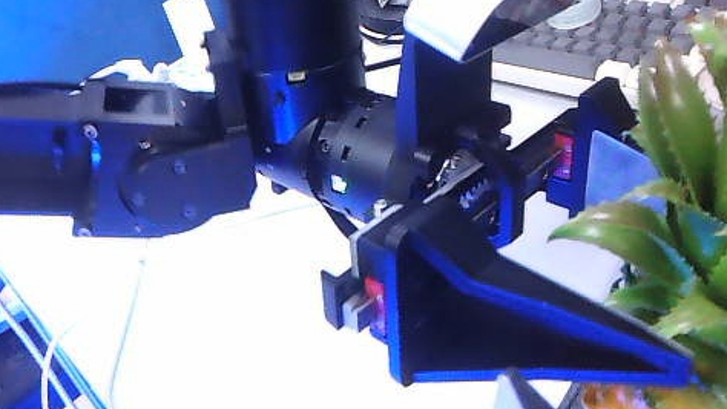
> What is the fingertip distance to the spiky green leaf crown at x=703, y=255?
7.0 in.
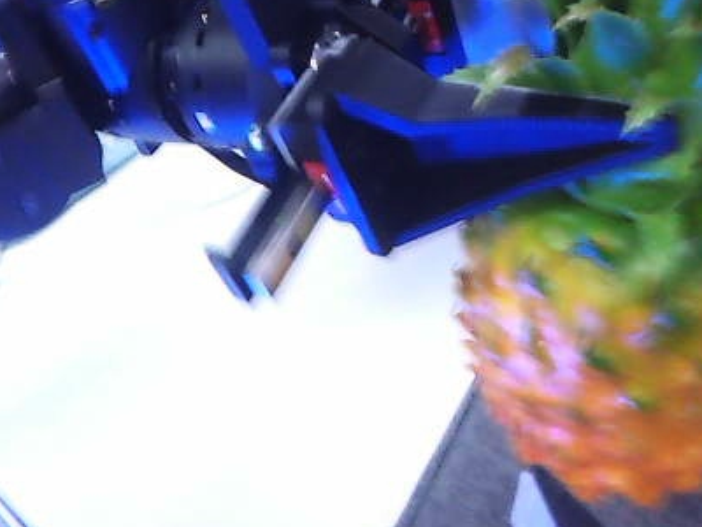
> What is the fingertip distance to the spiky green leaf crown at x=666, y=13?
6.2 in.
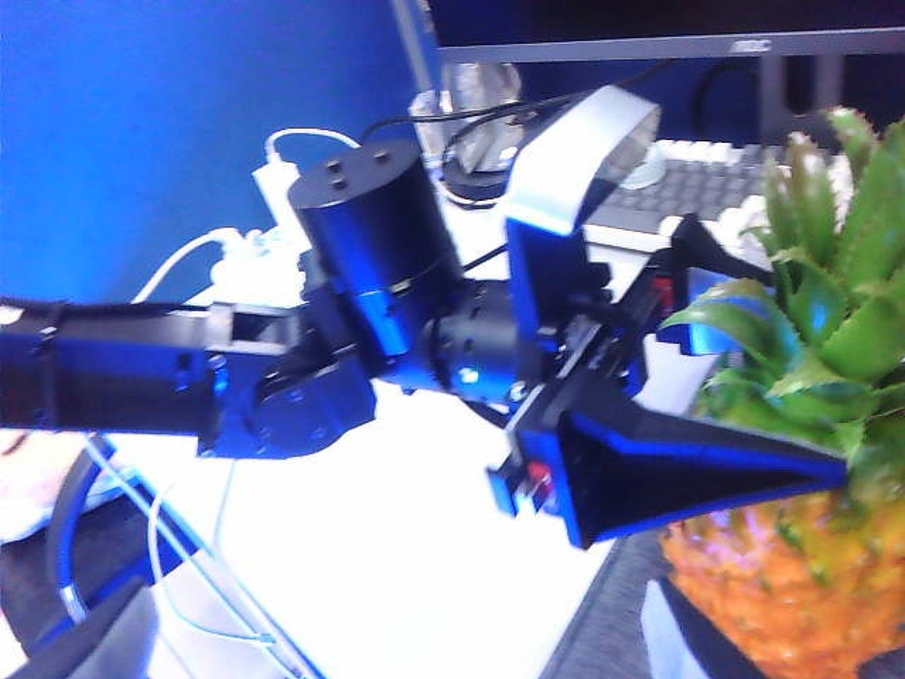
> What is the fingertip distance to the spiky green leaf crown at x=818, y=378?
6.5 in.
